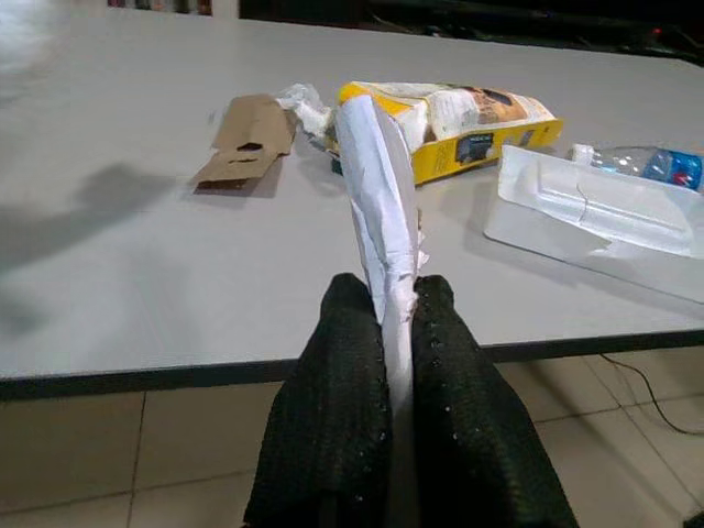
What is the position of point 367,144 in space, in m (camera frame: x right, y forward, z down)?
(0.003, 0.090, -0.023)

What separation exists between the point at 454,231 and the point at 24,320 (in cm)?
24.0

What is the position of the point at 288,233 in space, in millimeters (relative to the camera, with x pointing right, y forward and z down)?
(-39, 273, -16)

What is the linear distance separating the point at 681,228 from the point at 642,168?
0.080 m

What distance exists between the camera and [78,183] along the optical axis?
0.287 meters

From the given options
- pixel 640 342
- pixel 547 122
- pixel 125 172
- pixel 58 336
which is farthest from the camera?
pixel 547 122

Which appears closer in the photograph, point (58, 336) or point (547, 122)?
point (58, 336)

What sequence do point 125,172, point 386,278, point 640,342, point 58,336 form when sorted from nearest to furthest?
1. point 386,278
2. point 58,336
3. point 640,342
4. point 125,172

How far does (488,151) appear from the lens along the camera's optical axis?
0.365m

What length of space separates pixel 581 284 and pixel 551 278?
18mm

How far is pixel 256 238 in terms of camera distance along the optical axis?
0.265 metres

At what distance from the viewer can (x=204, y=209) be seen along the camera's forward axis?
0.924ft

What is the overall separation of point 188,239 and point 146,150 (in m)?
0.116

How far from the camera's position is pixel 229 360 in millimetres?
197

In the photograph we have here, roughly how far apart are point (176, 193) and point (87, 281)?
8.9cm

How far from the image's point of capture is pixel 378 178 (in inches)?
3.40

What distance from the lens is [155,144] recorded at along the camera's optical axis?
13.30 inches

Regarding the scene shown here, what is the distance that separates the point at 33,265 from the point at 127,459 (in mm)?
746

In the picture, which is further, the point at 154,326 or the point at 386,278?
the point at 154,326

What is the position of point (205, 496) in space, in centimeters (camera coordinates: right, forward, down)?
(-26.2, 79.8, 41.9)

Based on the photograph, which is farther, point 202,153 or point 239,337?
point 202,153

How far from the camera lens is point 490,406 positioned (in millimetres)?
60

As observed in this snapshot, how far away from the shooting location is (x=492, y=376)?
66 millimetres
